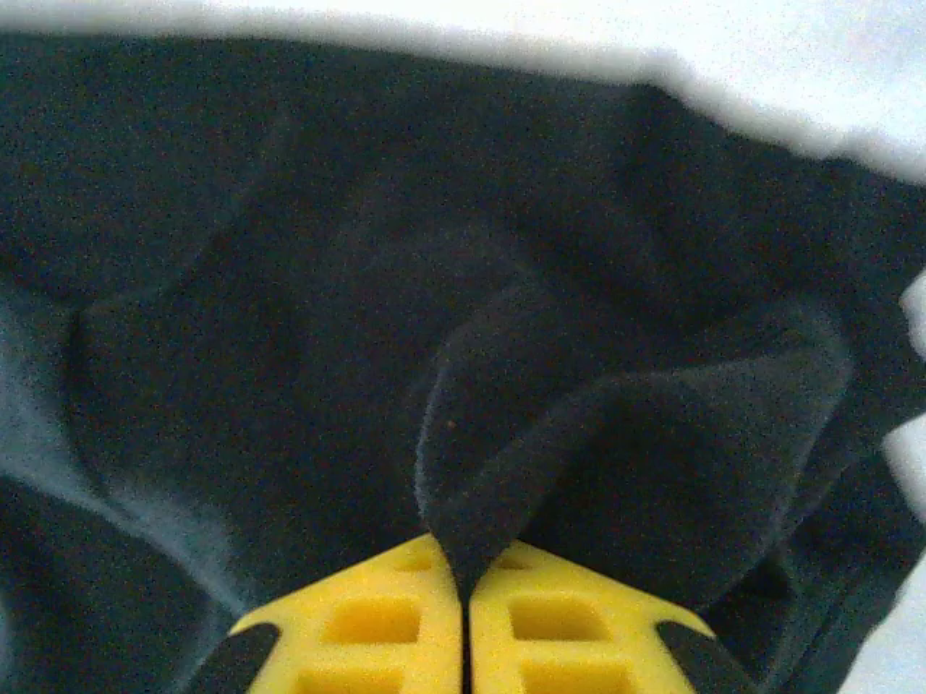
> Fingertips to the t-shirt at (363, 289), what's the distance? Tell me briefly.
The gap from the gripper tips to the t-shirt at (363, 289) is around 4 in.
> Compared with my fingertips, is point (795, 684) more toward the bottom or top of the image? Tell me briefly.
Point (795, 684) is closer to the bottom edge than the fingertips.
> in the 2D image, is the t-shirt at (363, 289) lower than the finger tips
No.
